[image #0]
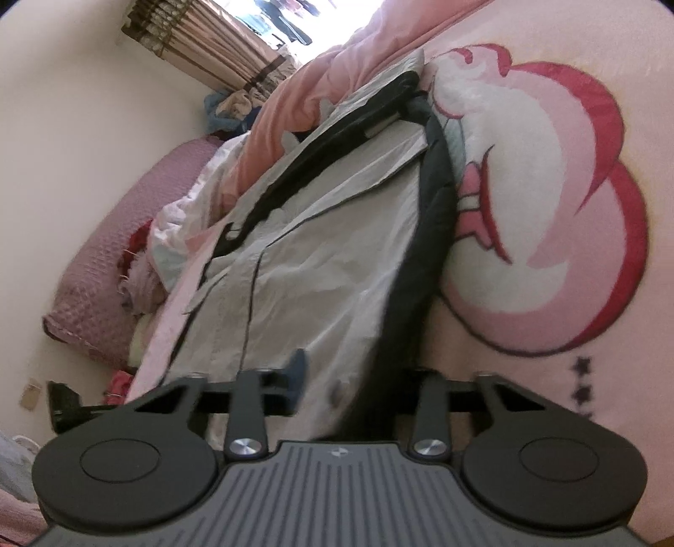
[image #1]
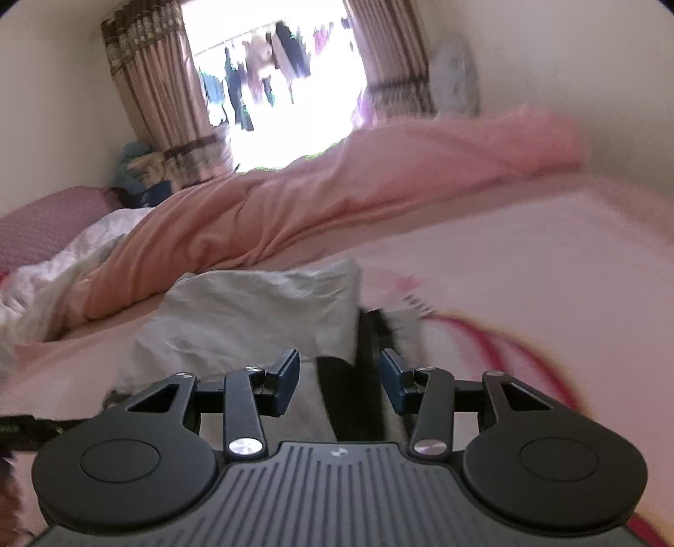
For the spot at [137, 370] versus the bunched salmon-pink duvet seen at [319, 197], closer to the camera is the spot at [137, 370].
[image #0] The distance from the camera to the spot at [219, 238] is 64.4cm.
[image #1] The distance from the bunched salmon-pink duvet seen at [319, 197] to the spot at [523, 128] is 45.6cm.
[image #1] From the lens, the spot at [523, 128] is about 51.6cm away.
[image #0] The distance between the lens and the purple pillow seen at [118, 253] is 137.6cm.
